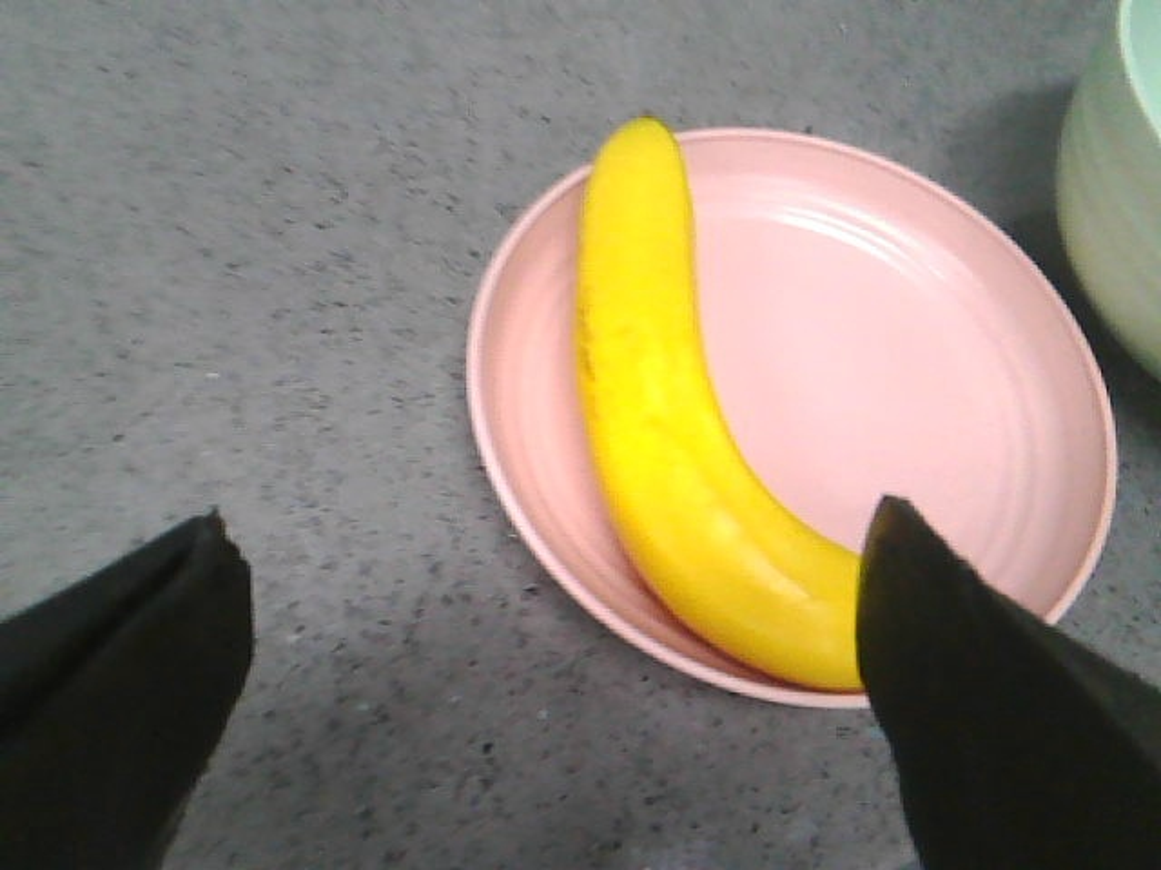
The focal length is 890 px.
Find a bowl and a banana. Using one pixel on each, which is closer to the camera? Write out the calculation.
Bowl: at (893, 352), depth ≈ 30.2 cm
Banana: at (739, 570), depth ≈ 22.0 cm
Comparison: 22.0 < 30.2
Closer: banana
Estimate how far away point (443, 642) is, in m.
0.24
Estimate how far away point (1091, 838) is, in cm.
6.7
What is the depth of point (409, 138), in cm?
32.9
